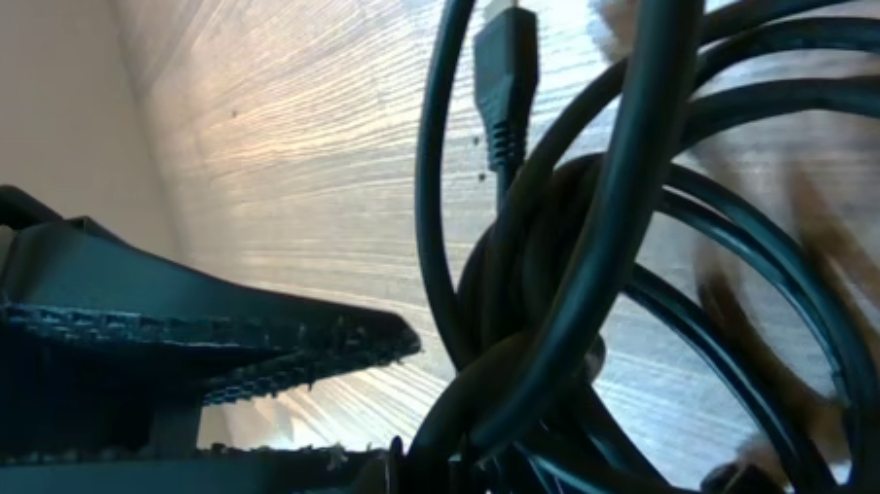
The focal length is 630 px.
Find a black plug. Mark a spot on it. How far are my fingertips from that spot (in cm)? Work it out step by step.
Where the fingertips would meet: pixel (420, 491), depth ~ 9.5 cm
Black plug: pixel (503, 47), depth ~ 16.5 cm
Ahead = object depth - fingertip depth = 16.5 - 9.5 = 7.0 cm
Right of the fingertips ~ 2.1 cm
Down from the fingertips ~ -9.0 cm
Straight-line distance = sqrt(ahead**2 + right**2 + down**2) = sqrt(7.0**2 + 2.1**2 + (-9.0)**2) = 11.6 cm
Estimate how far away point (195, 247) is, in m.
0.759
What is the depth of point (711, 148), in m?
0.163
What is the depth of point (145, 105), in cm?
79.4
